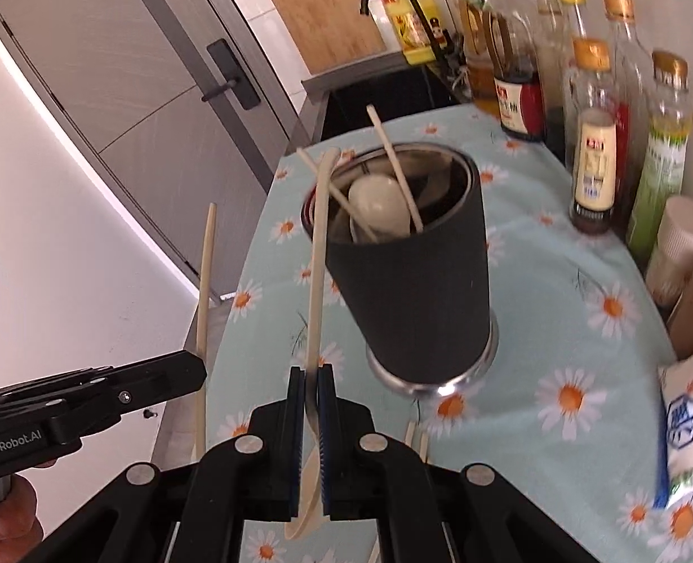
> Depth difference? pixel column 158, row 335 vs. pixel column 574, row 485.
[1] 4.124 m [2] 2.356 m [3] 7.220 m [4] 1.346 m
[4] 1.346 m
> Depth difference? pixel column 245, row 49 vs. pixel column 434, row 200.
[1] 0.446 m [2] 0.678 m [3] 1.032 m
[2] 0.678 m
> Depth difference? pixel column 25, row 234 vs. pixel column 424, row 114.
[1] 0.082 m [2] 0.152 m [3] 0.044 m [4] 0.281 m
[4] 0.281 m
